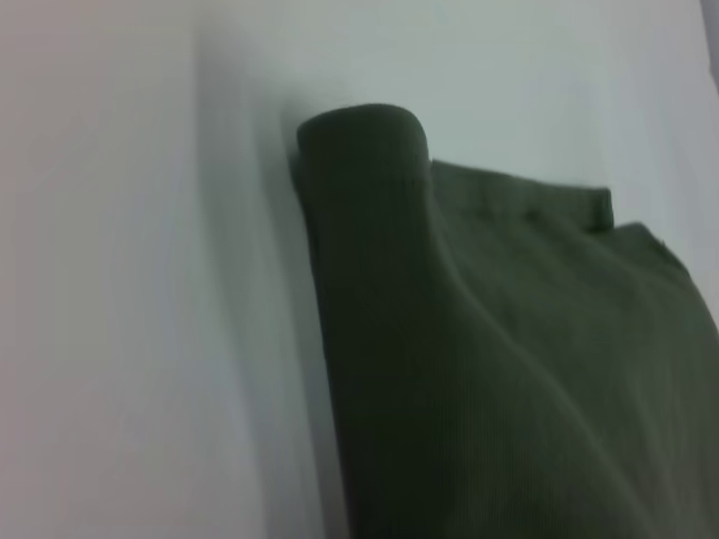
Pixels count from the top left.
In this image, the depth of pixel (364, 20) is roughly 9.5in.
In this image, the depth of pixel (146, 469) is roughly 5.7in.
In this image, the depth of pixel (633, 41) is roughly 20.3in.
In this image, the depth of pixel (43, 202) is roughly 5.5in.
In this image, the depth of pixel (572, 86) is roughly 15.6in.
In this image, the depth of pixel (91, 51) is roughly 6.1in.
